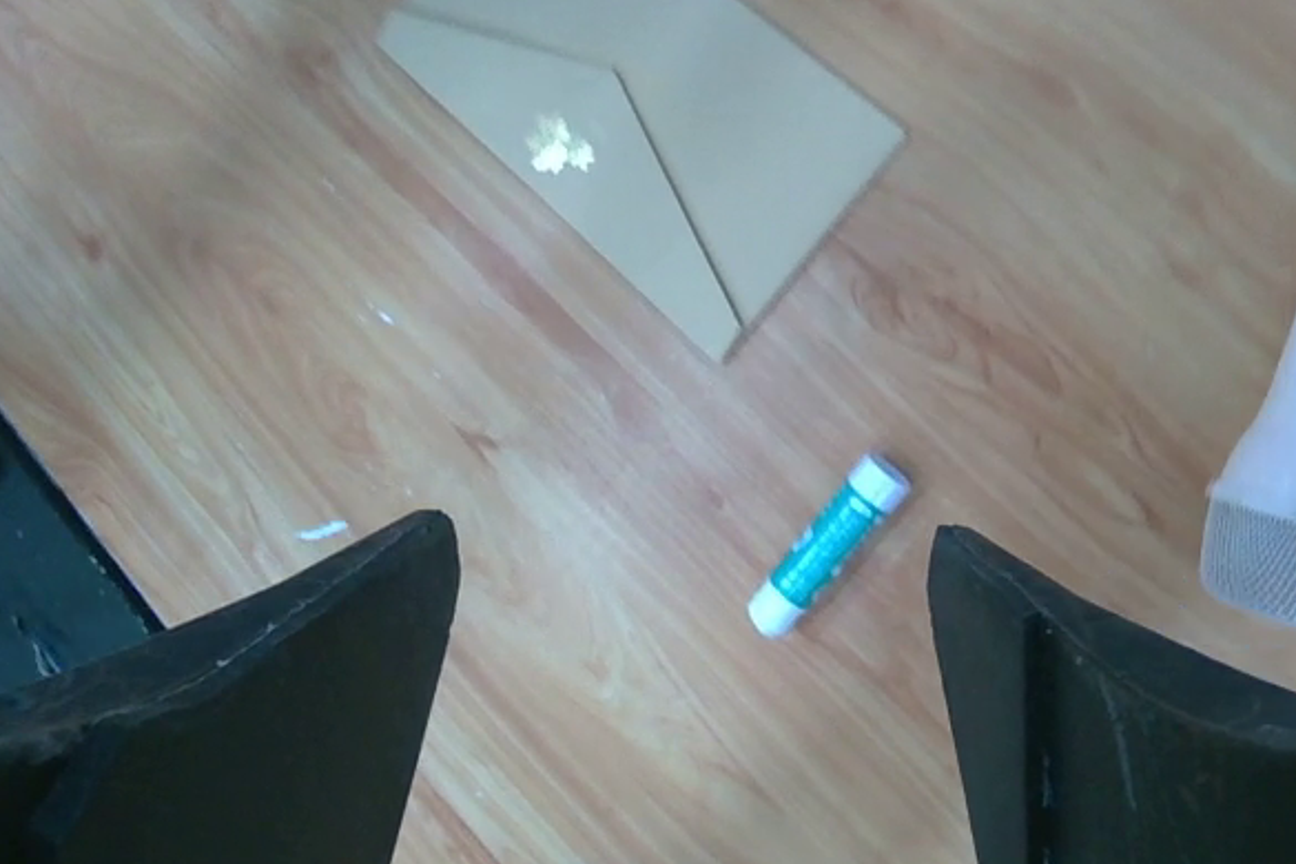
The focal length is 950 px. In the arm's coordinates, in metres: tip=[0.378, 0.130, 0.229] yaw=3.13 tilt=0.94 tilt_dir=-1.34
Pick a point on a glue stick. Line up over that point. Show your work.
Glue stick: at (876, 488)
Where the gripper would land: (889, 488)
Error right in the image: about -0.004 m
Error up in the image: about 0.000 m
Image right, in the arm's axes = (cos(yaw), sin(yaw)) = (cos(3.13), sin(3.13)) = (-1.000, 0.012)
Image up, in the arm's axes = (-sin(yaw), cos(yaw)) = (-0.012, -1.000)
Move = error right * image right + error up * image up = -0.004 * (-1.000, 0.012) + 0.000 * (-0.012, -1.000) = (0.004, 0.000) m
New position = tip + move = (0.378, 0.130) + (0.004, 0.000) = (0.382, 0.130) m
Distance to move = sqrt(0.004^2 + 0.000^2) = 0.004 m
Lined up to begin with (within 0.02 m)? 0.004 < 0.02, so yes
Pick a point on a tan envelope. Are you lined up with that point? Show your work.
Tan envelope: at (679, 131)
Where the gripper would land: (889, 488)
Error right in the image: about -0.082 m
Error up in the image: about 0.139 m
Image right, in the arm's axes = (cos(yaw), sin(yaw)) = (cos(3.13), sin(3.13)) = (-1.000, 0.012)
Image up, in the arm's axes = (-sin(yaw), cos(yaw)) = (-0.012, -1.000)
Move = error right * image right + error up * image up = -0.082 * (-1.000, 0.012) + 0.139 * (-0.012, -1.000) = (0.080, -0.140) m
New position = tip + move = (0.378, 0.130) + (0.080, -0.140) = (0.458, -0.010) m
Distance to move = sqrt(0.080^2 + (-0.140)^2) = 0.161 m
Lined up (within 0.02 m)? 0.161 >= 0.02, so no
